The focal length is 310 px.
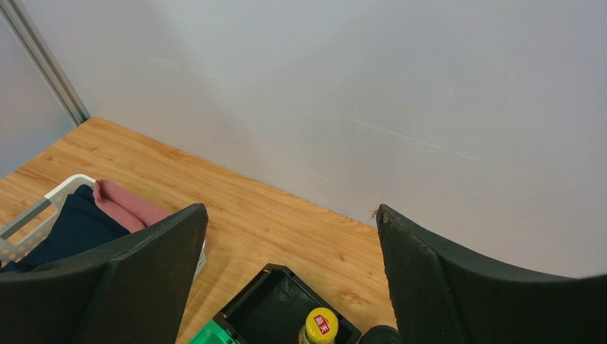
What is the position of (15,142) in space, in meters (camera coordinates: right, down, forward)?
(-0.642, -0.061, 0.686)

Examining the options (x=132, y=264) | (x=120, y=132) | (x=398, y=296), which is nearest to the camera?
(x=132, y=264)

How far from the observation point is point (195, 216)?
0.135 meters

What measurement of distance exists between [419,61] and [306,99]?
17.1 centimetres

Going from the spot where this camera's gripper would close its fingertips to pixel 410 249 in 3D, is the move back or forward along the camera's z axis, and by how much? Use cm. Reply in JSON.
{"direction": "back", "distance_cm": 4.9}

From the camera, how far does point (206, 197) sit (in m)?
0.637

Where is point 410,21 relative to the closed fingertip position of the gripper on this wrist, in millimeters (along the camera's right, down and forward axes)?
(125, -181, 184)

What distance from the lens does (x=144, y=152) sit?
27.95 inches

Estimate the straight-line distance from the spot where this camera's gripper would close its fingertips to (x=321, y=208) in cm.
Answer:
48.9

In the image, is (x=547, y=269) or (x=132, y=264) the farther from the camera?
(x=547, y=269)

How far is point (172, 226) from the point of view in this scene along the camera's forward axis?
11.3cm

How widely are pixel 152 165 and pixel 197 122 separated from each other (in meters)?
0.162

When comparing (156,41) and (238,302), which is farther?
(156,41)

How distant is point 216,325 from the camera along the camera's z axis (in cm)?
42.7

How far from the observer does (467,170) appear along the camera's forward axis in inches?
17.01

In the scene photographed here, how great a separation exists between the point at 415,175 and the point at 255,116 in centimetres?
28.2

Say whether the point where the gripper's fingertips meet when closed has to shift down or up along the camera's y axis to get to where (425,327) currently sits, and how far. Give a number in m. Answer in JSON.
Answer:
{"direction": "down", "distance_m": 0.026}

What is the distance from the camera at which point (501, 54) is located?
31.8cm

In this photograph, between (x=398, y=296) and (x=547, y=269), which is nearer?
(x=398, y=296)

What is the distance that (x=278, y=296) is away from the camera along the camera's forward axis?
0.510m

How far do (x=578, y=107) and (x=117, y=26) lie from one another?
66.7 centimetres

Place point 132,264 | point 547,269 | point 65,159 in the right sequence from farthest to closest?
point 65,159, point 547,269, point 132,264

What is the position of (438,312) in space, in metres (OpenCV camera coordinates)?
(0.036, 0.037, 0.079)

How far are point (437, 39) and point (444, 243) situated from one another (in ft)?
1.017

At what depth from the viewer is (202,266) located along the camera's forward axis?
529mm

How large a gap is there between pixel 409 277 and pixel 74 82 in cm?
86.6

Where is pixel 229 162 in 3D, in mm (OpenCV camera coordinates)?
(-155, -17, 669)
